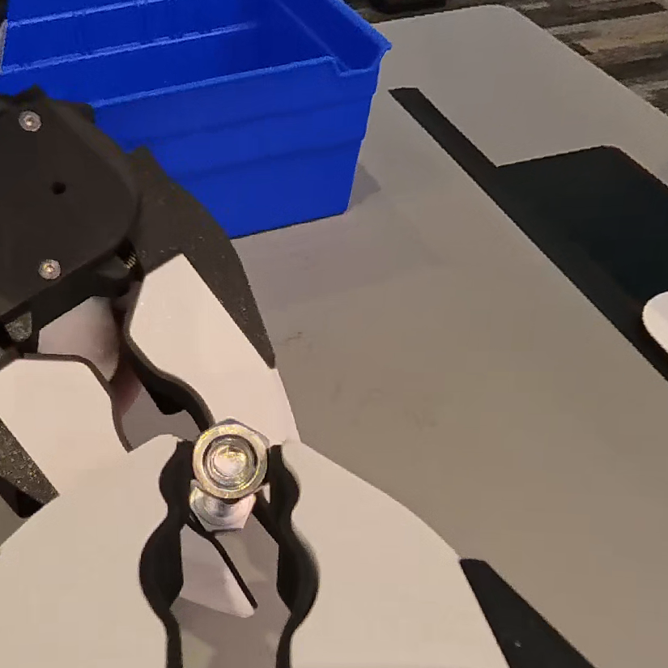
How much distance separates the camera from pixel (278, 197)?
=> 44.9 centimeters
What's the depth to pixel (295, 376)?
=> 36.2 centimeters
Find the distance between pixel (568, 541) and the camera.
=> 29.5 centimeters
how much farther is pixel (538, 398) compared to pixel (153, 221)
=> 17.4 centimeters
